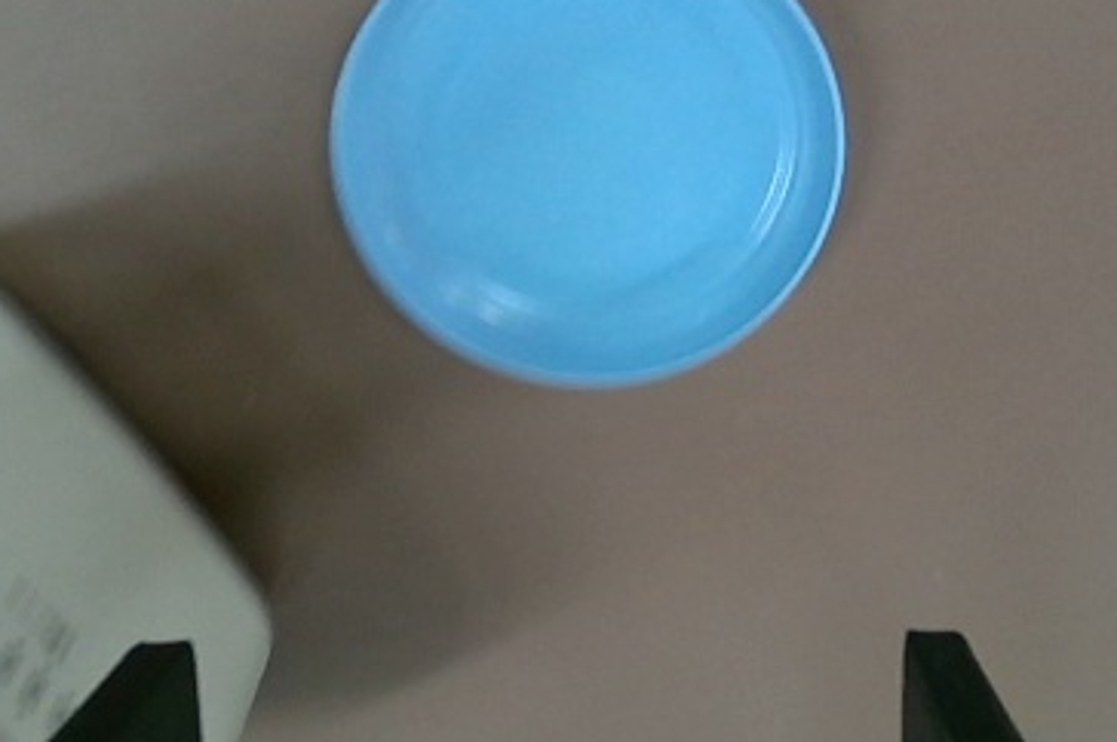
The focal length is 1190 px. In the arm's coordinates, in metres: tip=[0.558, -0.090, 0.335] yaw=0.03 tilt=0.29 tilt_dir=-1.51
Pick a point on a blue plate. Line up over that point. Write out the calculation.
Blue plate: at (587, 114)
Going straight down, the gripper lands at: (597, 66)
Gap right in the image ≈ -0.005 m
Gap up in the image ≈ -0.020 m
Image right, in the arm's axes = (cos(yaw), sin(yaw)) = (cos(0.03), sin(0.03)) = (1.000, 0.030)
Image up, in the arm's axes = (-sin(yaw), cos(yaw)) = (-0.030, 1.000)
Move = gap right × image right + gap up × image up = -0.005 × (1.000, 0.030) + (-0.020) × (-0.030, 1.000) = (-0.004, -0.020) m
Target = tip + move = (0.558, -0.090) + (-0.004, -0.020) = (0.554, -0.110) m
Distance to move = √((-0.004)² + (-0.020)²) = 0.02040 m
Lined up already (within 0.02 m)? 0.02040 ≥ 0.02, so no
